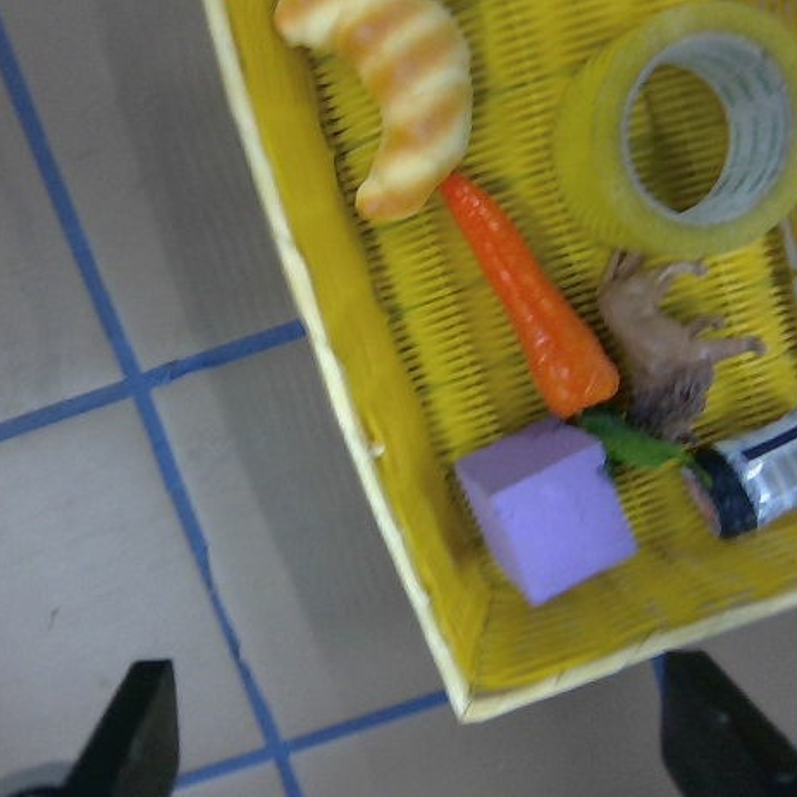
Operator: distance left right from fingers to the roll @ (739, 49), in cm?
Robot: right 15.9 cm
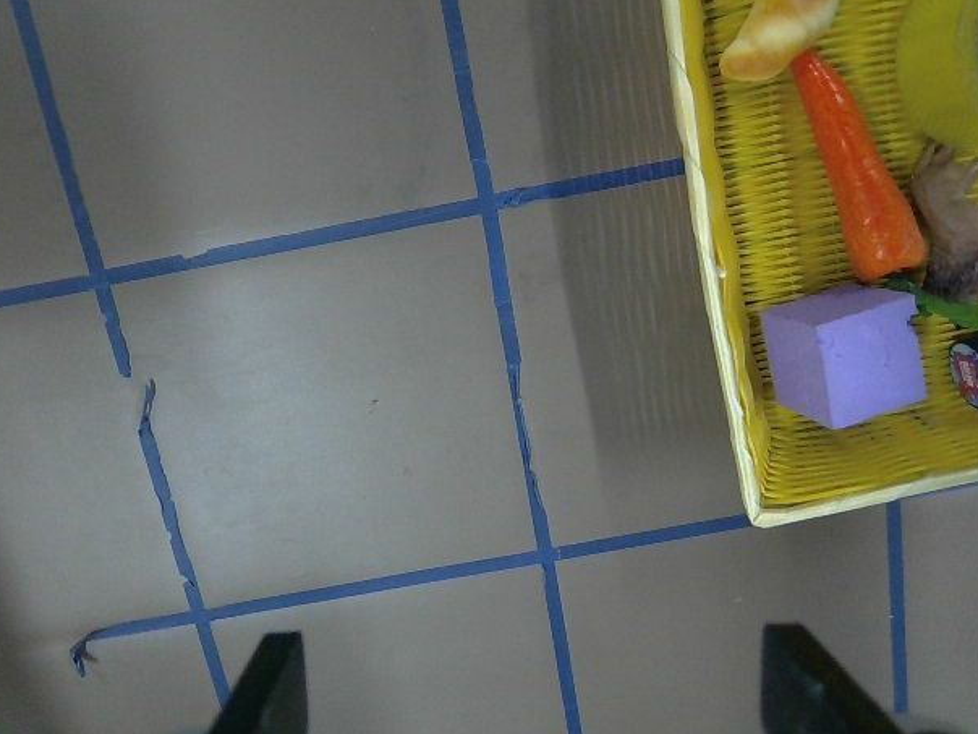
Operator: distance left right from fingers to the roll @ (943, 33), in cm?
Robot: right 23.3 cm
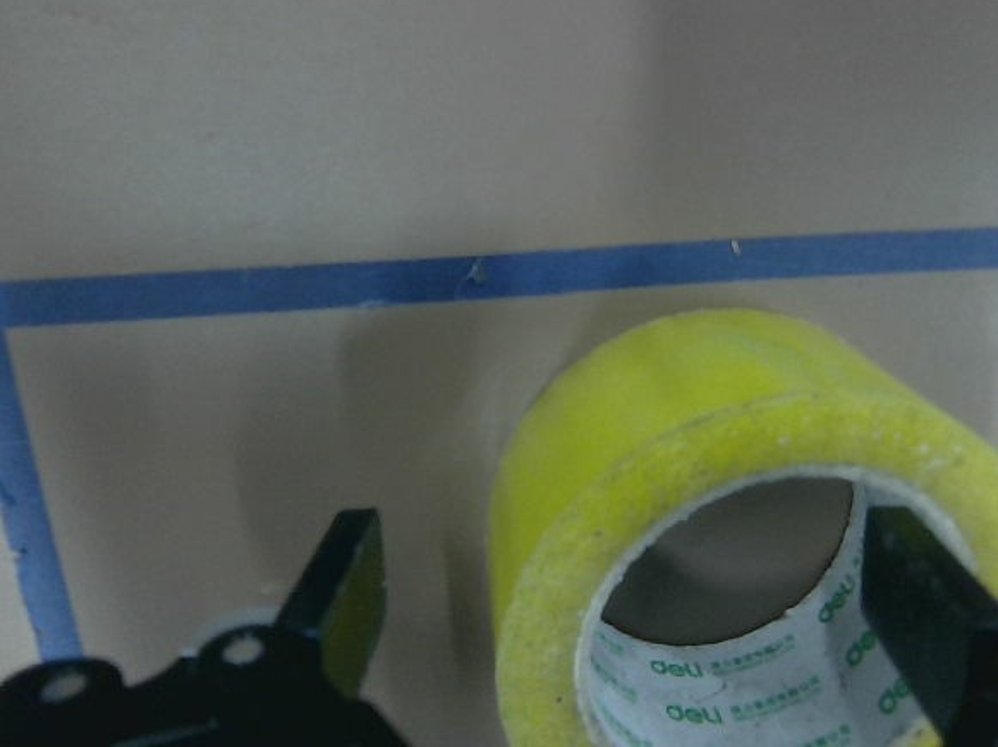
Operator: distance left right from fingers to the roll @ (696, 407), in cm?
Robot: right 1.3 cm
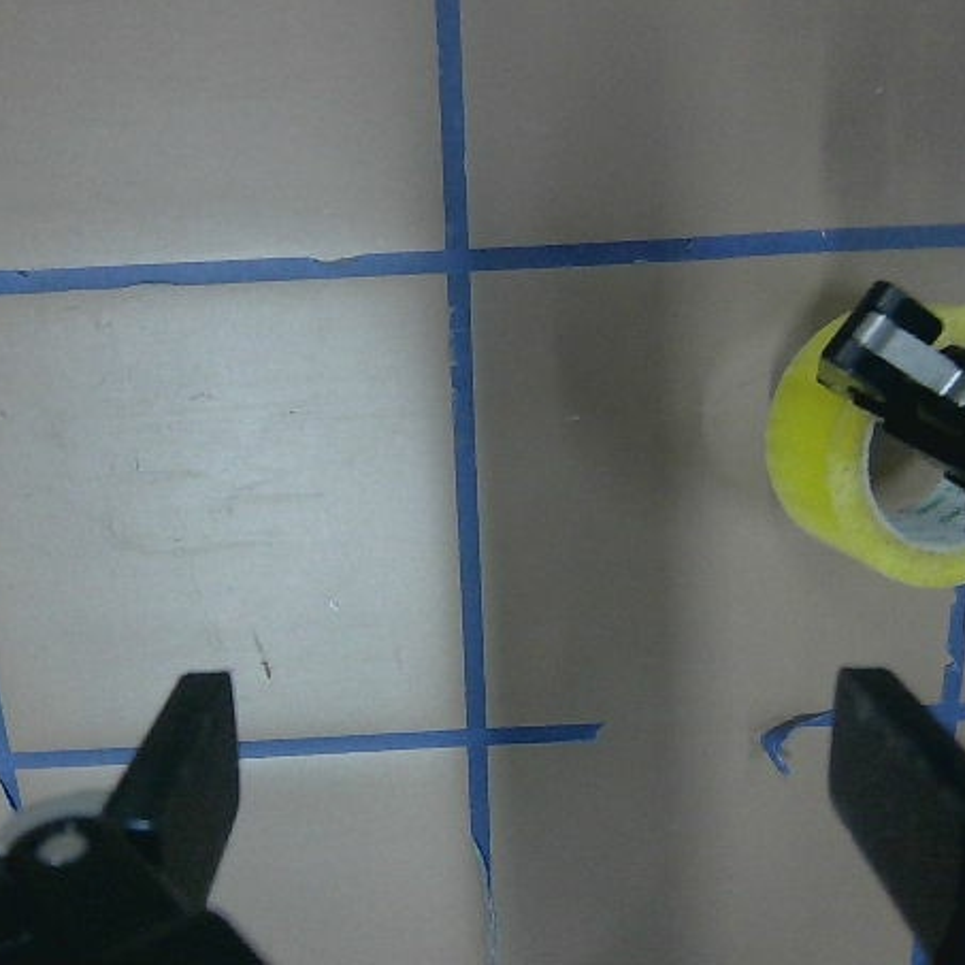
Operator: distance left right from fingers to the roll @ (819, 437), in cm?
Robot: right 12.0 cm
